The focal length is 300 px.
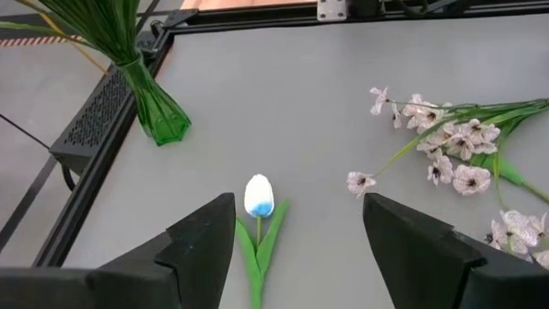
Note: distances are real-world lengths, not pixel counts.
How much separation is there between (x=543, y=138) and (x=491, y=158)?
0.08 metres

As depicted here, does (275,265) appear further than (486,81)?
No

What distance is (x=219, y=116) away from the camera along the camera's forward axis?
17.45 inches

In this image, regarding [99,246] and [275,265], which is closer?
[275,265]

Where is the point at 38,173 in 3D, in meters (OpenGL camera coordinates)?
(-1.305, -0.107, -1.625)

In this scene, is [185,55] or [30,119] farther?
[30,119]

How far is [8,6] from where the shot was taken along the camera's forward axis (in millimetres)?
2914

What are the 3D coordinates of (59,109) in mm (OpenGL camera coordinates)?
(-1415, 297, -1945)

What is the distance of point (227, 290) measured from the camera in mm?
295

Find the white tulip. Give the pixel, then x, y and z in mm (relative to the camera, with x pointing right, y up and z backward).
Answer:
(259, 196), at (-16, -45, -323)

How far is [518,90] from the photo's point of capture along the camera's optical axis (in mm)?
397

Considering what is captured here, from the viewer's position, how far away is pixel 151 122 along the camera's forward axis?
15.88 inches

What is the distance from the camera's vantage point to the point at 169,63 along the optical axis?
54.2 cm

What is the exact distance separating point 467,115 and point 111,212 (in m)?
0.44

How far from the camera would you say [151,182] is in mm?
387

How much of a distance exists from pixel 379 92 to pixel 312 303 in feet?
0.78

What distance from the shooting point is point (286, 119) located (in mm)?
421
